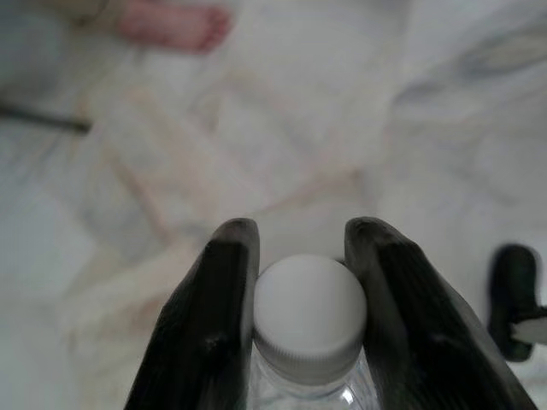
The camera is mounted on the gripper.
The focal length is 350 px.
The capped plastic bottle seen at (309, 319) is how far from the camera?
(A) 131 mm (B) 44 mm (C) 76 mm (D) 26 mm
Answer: (C) 76 mm
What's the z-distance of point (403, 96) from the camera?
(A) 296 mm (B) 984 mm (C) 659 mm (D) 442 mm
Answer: (C) 659 mm
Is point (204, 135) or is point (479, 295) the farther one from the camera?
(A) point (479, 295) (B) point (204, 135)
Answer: (B) point (204, 135)
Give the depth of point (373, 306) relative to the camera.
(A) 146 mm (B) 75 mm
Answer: (B) 75 mm
